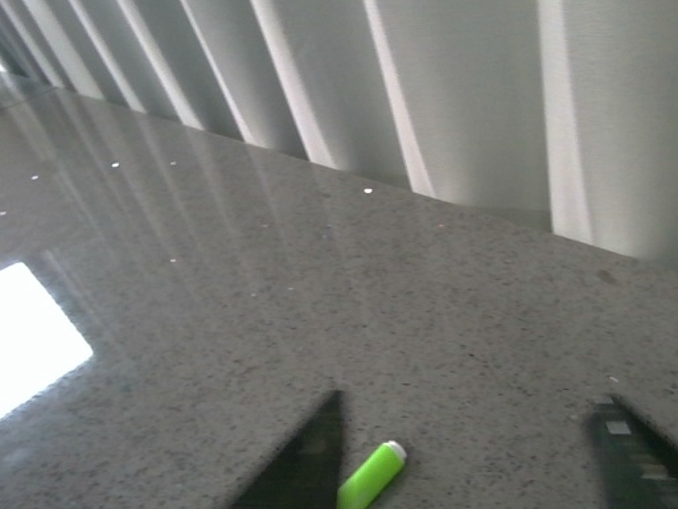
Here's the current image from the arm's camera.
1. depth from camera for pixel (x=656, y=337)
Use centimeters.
Pixel (x=656, y=337) sits about 29.7 cm away.
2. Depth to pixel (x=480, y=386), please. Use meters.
0.310 m.
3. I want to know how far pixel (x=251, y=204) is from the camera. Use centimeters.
I'd say 57.1 cm.
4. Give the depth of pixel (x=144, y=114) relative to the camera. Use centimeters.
It's about 90.4 cm away.
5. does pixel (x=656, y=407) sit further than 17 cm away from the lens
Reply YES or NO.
YES
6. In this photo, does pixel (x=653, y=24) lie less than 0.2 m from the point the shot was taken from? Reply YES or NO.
NO
